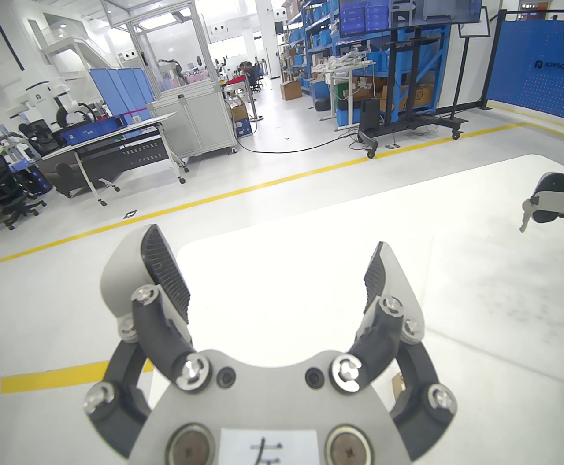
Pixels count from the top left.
Say the depth of the spot at (365,60).
2.48 metres.
What distance separates the spot at (289,316) from the camera?
About 0.32 metres from the camera.
Need depth of the spot at (280,68) from the camera.
Maybe 6.35 metres.
